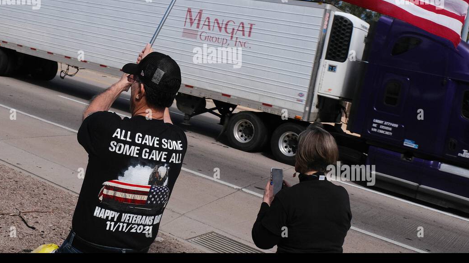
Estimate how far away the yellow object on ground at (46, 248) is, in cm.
232.2
